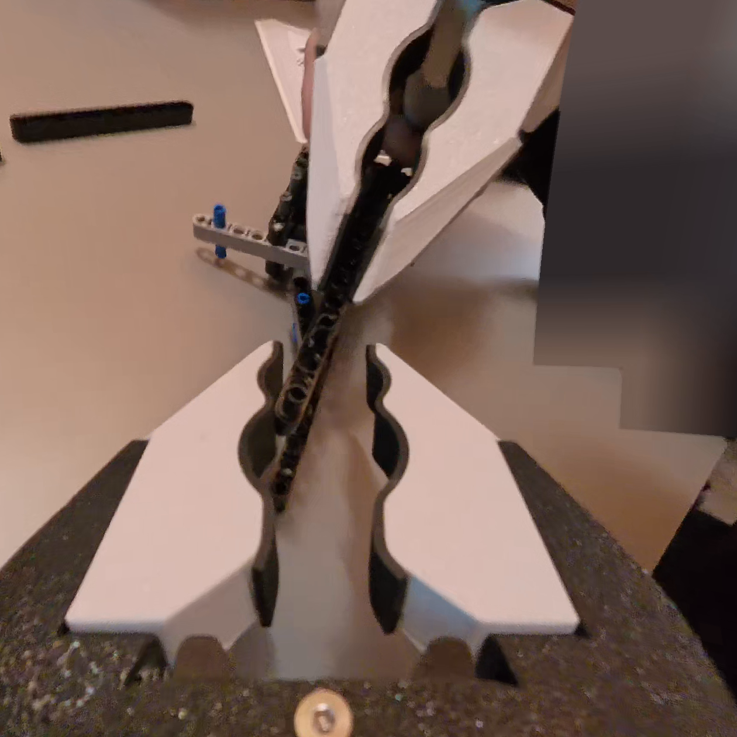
Check which of the point at [360, 444] and the point at [371, 50] is farther from the camera. -> The point at [360, 444]
What's the camera depth reading for the point at [33, 422]? -> 5.5 inches
In this picture, how far from the camera is the point at [454, 354]? -> 9.6 inches
Check which of the point at [228, 114] and the point at [97, 95] is farther from the camera. -> The point at [228, 114]
How long would a straight line from the point at [97, 95] to the point at [53, 156] be? -> 2.1 inches
